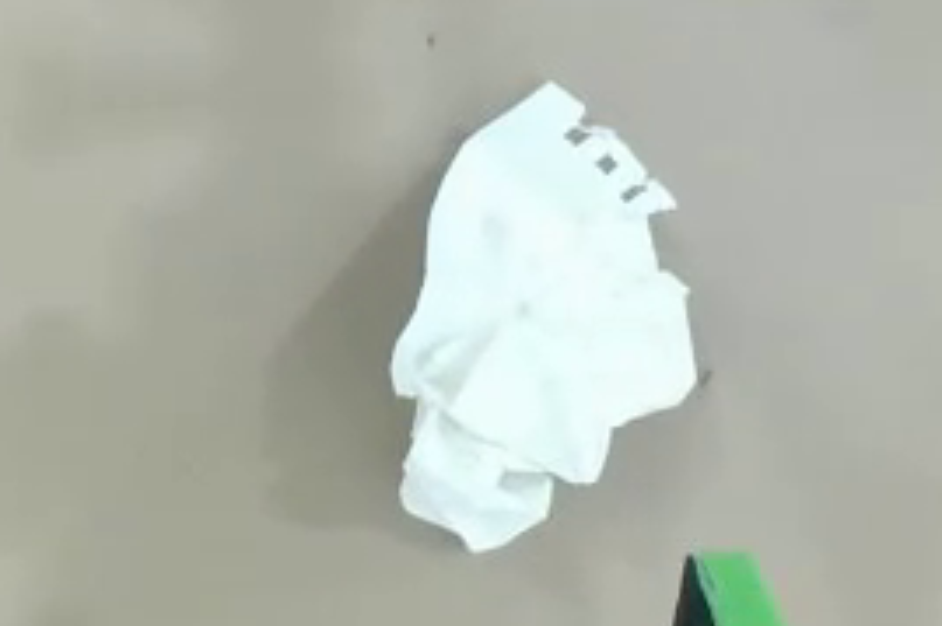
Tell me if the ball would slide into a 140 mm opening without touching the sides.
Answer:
Yes.
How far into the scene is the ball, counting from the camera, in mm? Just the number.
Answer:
228
